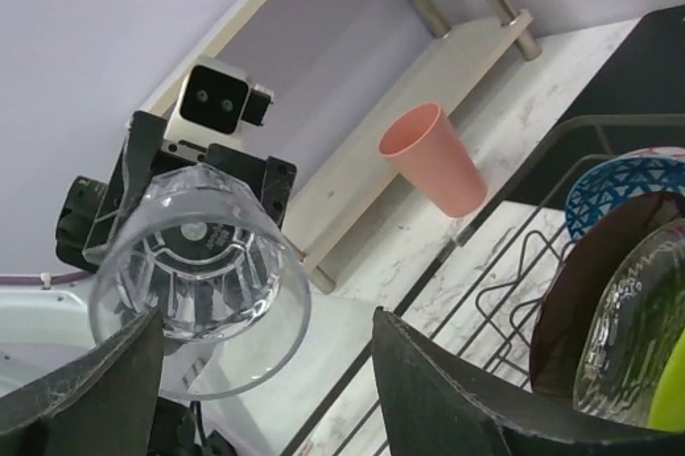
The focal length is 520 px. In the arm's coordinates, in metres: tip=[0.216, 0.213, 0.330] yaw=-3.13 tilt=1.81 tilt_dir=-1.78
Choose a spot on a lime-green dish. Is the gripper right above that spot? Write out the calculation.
Lime-green dish: at (675, 410)
Spot straight below the gripper: below the image
Offset right in the image ≈ 0.080 m
Offset up in the image ≈ 0.049 m
Image right, in the arm's axes = (cos(yaw), sin(yaw)) = (cos(-3.13), sin(-3.13)) = (-1.000, -0.012)
Image up, in the arm's axes = (-sin(yaw), cos(yaw)) = (0.012, -1.000)
Move = offset right · image right + offset up · image up = 0.080 · (-1.000, -0.012) + 0.049 · (0.012, -1.000) = (-0.079, -0.050) m
New position = tip + move = (0.216, 0.213) + (-0.079, -0.050) = (0.137, 0.163) m
Length of the move = √((-0.079)² + (-0.050)²) = 0.093 m
Lined up (within 0.02 m)? 0.093 ≥ 0.02, so no
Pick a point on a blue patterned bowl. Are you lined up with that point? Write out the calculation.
Blue patterned bowl: at (644, 170)
Spot straight below the gripper: below the image
Offset right in the image ≈ 0.162 m
Offset up in the image ≈ 0.195 m
Image right, in the arm's axes = (cos(yaw), sin(yaw)) = (cos(-3.13), sin(-3.13)) = (-1.000, -0.012)
Image up, in the arm's axes = (-sin(yaw), cos(yaw)) = (0.012, -1.000)
Move = offset right · image right + offset up · image up = 0.162 · (-1.000, -0.012) + 0.195 · (0.012, -1.000) = (-0.160, -0.197) m
New position = tip + move = (0.216, 0.213) + (-0.160, -0.197) = (0.056, 0.016) m
Length of the move = √((-0.160)² + (-0.197)²) = 0.254 m
Lined up (within 0.02 m)? 0.254 ≥ 0.02, so no
